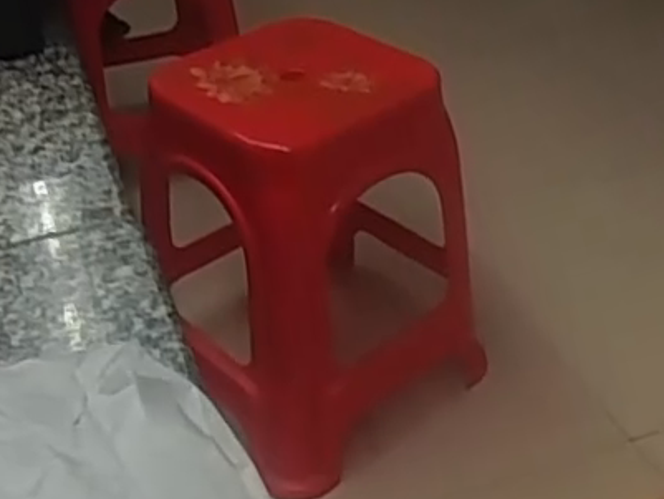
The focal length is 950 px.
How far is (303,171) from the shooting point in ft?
3.657

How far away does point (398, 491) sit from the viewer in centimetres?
132.3

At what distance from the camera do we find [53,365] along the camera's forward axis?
1.269 feet

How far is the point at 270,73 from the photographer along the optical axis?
1.189 meters

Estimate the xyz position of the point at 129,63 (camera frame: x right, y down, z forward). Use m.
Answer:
(-0.454, -0.417, 2.117)

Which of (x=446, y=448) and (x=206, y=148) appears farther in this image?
(x=446, y=448)

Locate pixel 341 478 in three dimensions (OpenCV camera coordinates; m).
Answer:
(0.013, 0.314, 1.310)

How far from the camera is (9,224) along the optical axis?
493 millimetres

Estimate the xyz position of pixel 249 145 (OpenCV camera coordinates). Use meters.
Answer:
(-0.093, -0.116, 1.056)

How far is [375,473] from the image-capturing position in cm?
133.2

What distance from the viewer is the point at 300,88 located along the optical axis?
1.163m

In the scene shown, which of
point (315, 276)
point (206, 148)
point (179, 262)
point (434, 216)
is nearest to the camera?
point (206, 148)

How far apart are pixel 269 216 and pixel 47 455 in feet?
2.644

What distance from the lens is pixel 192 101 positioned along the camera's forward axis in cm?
112.8

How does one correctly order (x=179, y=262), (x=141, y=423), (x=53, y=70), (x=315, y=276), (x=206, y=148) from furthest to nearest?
(x=179, y=262) → (x=315, y=276) → (x=206, y=148) → (x=53, y=70) → (x=141, y=423)

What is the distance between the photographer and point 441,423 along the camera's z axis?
142.4 cm

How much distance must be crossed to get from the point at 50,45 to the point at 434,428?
2.993 ft

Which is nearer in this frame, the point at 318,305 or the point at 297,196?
the point at 297,196

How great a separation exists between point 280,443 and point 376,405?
0.158 m

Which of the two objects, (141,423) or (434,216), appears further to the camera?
(434,216)

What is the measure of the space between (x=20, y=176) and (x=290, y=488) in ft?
2.769

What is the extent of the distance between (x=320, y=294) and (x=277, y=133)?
28.0 cm

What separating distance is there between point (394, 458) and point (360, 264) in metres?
0.421
